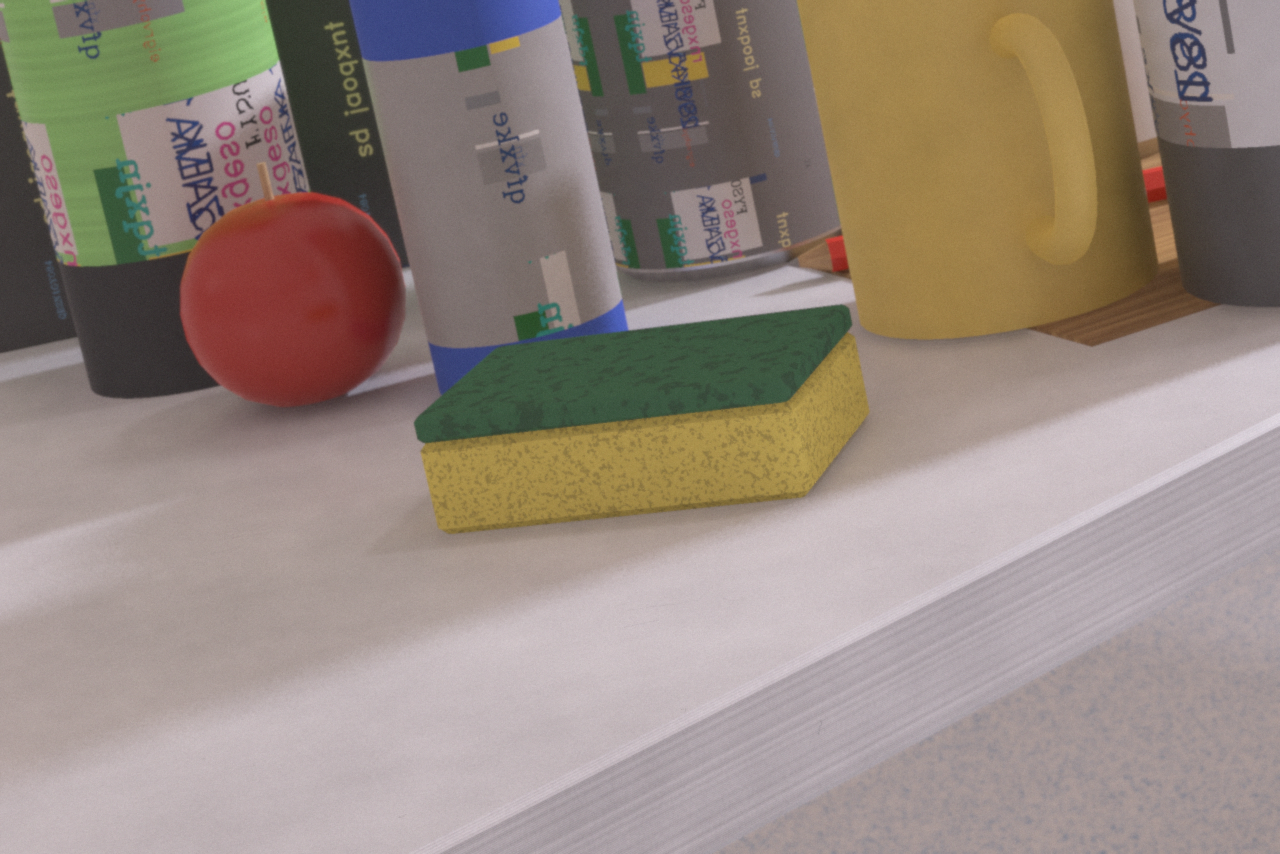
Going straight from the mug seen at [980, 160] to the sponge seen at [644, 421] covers 13cm.
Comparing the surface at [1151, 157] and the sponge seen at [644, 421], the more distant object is the surface at [1151, 157].
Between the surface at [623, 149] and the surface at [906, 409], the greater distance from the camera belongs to the surface at [623, 149].
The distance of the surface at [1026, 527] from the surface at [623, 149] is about 30cm.
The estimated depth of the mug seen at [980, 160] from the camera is 87cm.
